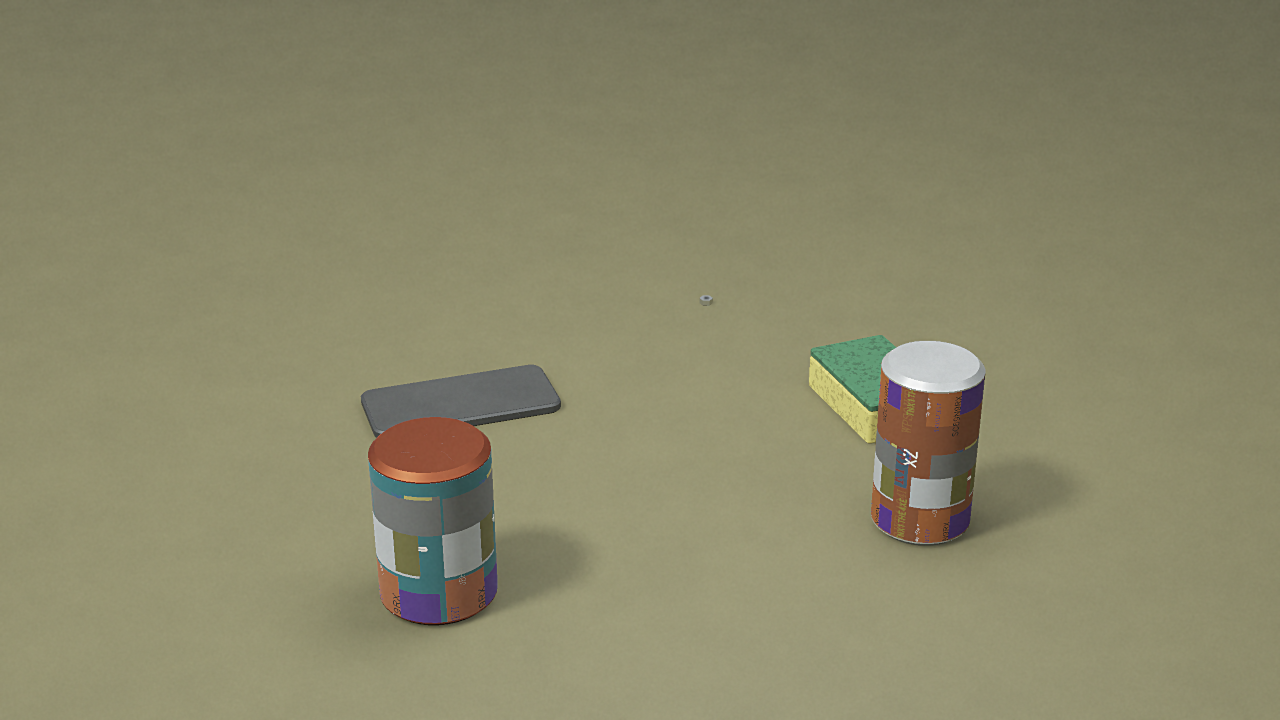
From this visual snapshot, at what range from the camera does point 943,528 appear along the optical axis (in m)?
1.157

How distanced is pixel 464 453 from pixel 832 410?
366mm

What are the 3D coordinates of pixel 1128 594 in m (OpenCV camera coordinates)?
(0.308, 0.148, 1.118)

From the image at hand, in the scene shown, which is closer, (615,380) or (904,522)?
(904,522)

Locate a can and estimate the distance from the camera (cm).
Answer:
[434, 520], 105.0 cm

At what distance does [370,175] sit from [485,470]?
29.14 inches

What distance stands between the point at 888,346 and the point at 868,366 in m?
0.037

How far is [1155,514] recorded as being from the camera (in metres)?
1.200

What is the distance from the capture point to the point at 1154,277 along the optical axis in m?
1.530

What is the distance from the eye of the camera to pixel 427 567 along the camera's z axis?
1.065 meters

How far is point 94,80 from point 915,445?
1.221 metres

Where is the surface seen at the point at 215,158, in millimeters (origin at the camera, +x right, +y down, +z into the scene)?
(-426, -202, 1777)

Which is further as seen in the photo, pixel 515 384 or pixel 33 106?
pixel 33 106

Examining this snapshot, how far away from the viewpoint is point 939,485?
1.140m

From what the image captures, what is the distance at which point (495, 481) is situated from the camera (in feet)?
4.061

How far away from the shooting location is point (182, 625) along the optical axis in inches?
42.94

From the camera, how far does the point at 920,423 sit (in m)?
1.121

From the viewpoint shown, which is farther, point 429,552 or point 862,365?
point 862,365
